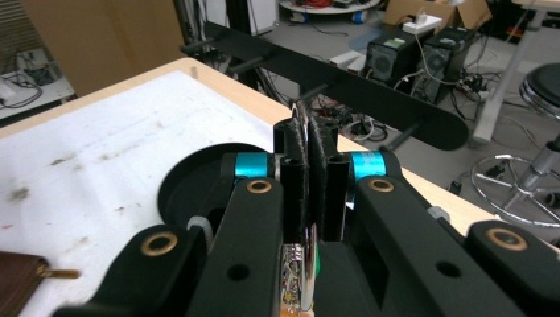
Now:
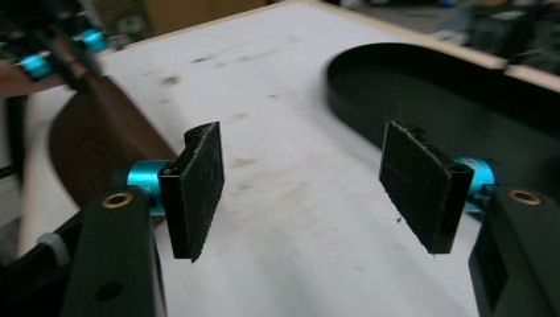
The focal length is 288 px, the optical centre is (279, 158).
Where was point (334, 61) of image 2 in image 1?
[175, 170]
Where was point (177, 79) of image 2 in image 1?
[27, 192]
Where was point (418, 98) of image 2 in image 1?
hidden
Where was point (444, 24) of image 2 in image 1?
[355, 41]
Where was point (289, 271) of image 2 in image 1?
out of view
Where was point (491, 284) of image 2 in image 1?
on the gripper
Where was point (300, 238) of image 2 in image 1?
out of view
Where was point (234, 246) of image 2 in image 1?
out of view
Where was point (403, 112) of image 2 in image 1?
hidden
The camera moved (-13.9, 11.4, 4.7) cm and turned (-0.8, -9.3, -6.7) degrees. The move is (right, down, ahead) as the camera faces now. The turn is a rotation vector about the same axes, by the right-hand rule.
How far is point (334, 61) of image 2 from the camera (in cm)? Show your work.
Match in image 1: (175, 170)
Lens distortion: small
Corrected for the turn = (175, 170) rotated by (0.8, 9.3, 6.7) degrees = (225, 157)
Disparity in x = 225 − 334 = -109 px
Pixels from centre = 225 − 279 = -54 px
Depth = (focal length × move right − pixels from centre × move ahead) / disparity = (288 × (-13.9) − (-54) × 4.7) / (-109) = (-4003.2 − (-253.8)) / (-109) = -3749.4 / (-109) = 34.4 cm
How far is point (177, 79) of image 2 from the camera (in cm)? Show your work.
Match in image 1: (27, 192)
Lens distortion: small
Corrected for the turn = (27, 192) rotated by (0.8, 9.3, 6.7) degrees = (98, 161)
Disparity in y = 161 − 79 = 82 px
Pixels from centre = 161 − 158 = 3 px
Depth = (focal length × move down − pixels from centre × move ahead) / disparity = (288 × 11.4 − 3 × 4.7) / 82 = (3283.2 − 14.1) / 82 = 3269.1 / 82 = 39.9 cm
